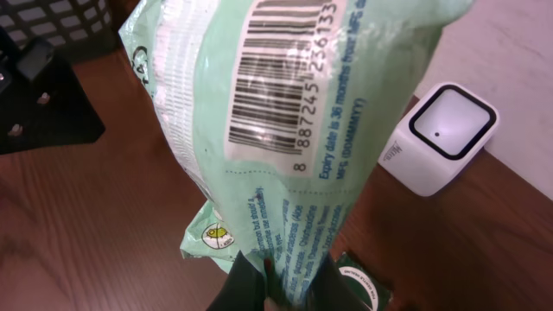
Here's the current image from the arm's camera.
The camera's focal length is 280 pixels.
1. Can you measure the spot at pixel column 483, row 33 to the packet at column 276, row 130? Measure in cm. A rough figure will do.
41 cm.
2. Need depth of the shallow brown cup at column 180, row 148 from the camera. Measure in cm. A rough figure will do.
Not in view.
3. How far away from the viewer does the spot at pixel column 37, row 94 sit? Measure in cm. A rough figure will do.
14 cm.
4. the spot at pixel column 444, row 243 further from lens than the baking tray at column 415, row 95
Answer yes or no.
Not in the image.
